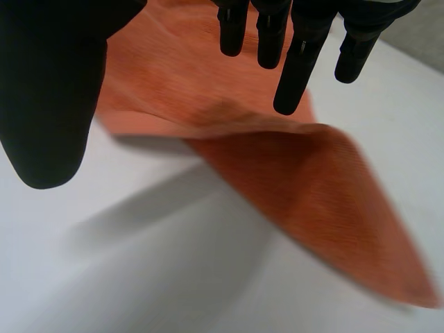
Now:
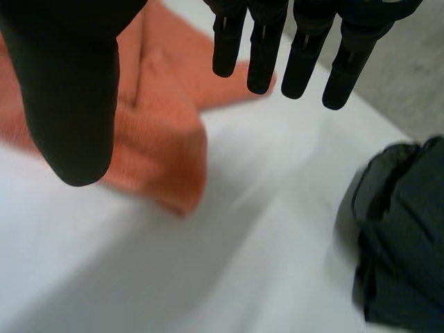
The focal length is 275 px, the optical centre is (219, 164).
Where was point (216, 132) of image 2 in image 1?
[431, 180]
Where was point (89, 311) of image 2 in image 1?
out of view
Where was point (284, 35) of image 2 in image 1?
[418, 58]
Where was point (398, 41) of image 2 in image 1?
out of view
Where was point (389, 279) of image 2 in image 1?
out of view
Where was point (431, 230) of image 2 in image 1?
out of view
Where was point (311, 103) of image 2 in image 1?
out of view
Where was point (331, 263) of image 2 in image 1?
out of view
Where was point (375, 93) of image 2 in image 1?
out of view
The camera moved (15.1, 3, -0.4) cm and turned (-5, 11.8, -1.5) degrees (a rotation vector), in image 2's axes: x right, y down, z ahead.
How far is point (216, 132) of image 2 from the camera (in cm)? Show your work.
In image 1: (431, 180)
Lens distortion: small
Corrected for the turn = (431, 180) rotated by (5, -11.8, 1.5) degrees = (352, 160)
Shift in x = 352 - 216 = 136 px
Pixels from centre = 352 - 219 = 133 px
Depth = (focal length * move right - pixels from centre * move ahead) / shift = (275 * 15.1 - 133 * (-0.4)) / 136 = (4152.5 - (-53.2)) / 136 = 4205.7 / 136 = 30.9 cm
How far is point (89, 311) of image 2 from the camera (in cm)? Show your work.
In image 1: out of view, so can't triangulate
Estimated depth ≈ 15.8 cm
